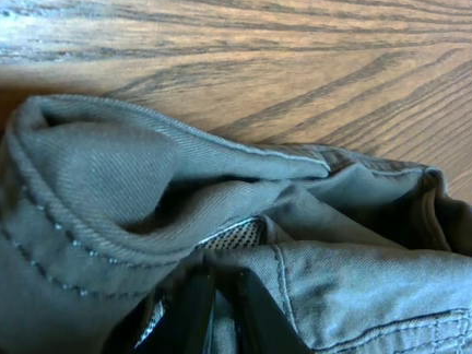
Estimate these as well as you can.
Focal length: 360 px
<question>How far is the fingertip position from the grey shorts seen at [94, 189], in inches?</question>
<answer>2.0 in</answer>
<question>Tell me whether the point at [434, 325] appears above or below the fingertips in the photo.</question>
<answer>below</answer>
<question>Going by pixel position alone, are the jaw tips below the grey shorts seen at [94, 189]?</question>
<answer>yes</answer>
